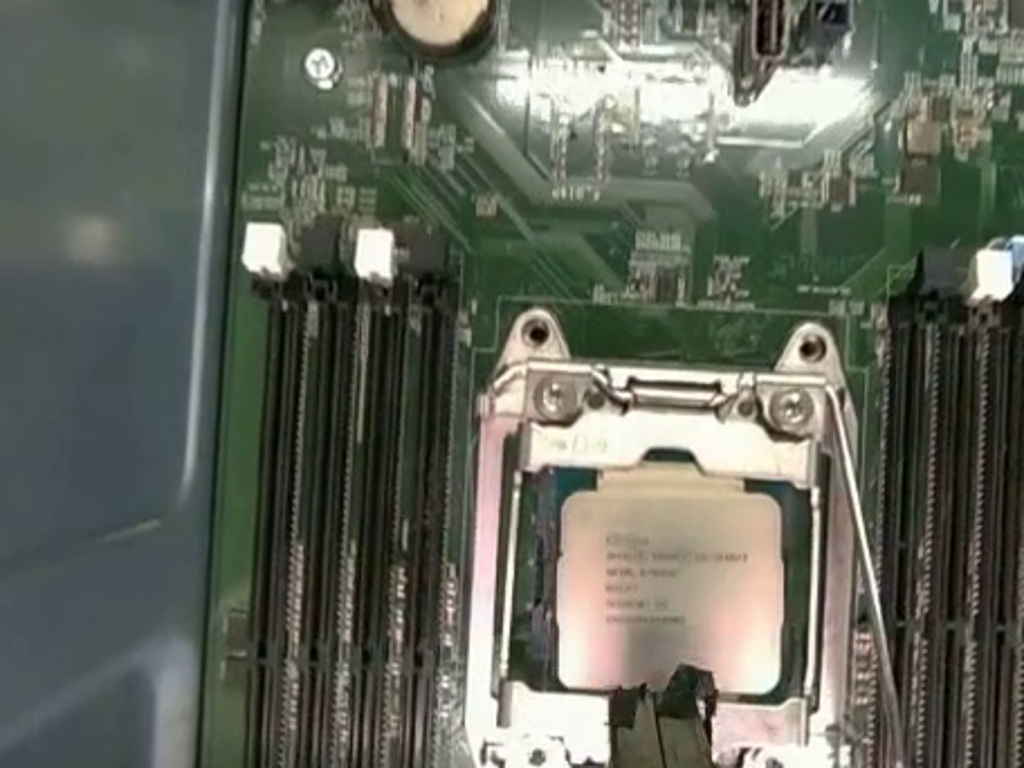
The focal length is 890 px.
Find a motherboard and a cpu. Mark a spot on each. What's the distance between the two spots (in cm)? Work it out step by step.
Motherboard: pixel (627, 144), depth ≈ 18.3 cm
Cpu: pixel (674, 573), depth ≈ 17.2 cm
Offset across the image ≈ 8.6 cm
Depth offset = 18.3 - 17.2 = 1.1 cm
Straight-line distance = √(offset across the image² + depth offset²) = √(8.6² + 1.1²) = 8.7 cm
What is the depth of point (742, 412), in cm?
17.7
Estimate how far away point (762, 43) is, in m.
0.174
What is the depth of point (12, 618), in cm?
12.1
